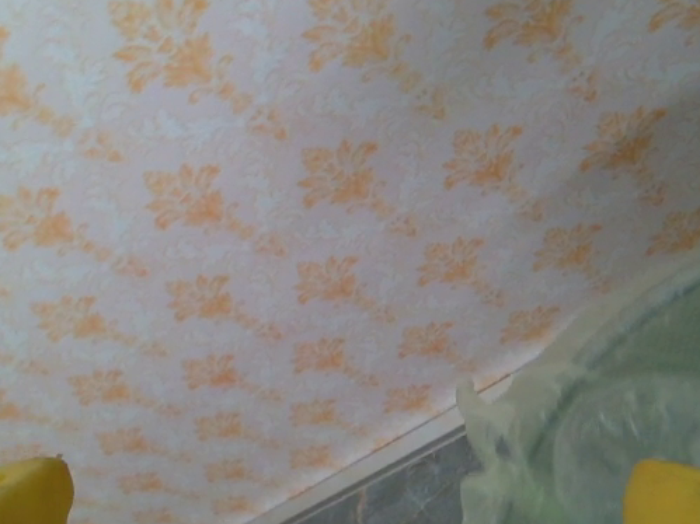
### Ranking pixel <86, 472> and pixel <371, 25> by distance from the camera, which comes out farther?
pixel <86, 472>

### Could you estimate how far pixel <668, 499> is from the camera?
3.2 in

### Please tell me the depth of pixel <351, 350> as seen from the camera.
18.8 in

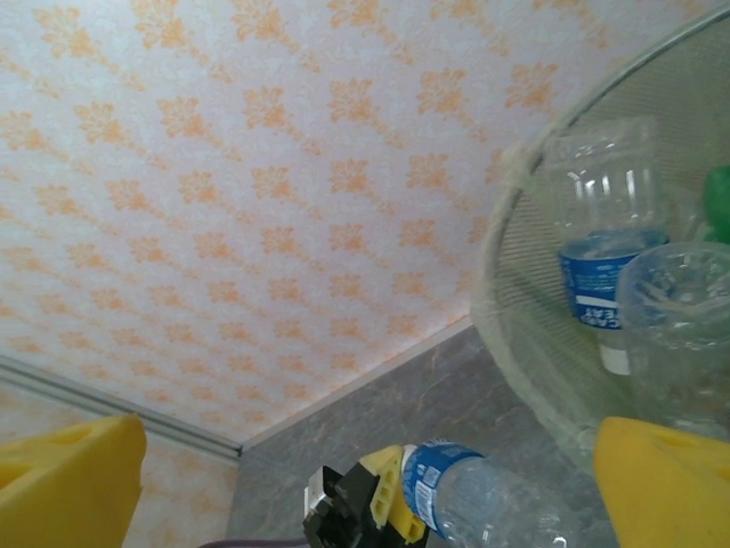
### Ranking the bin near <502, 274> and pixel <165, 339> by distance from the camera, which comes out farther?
pixel <165, 339>

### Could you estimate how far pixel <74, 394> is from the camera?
33.4 in

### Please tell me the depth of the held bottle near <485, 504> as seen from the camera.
11.2 in

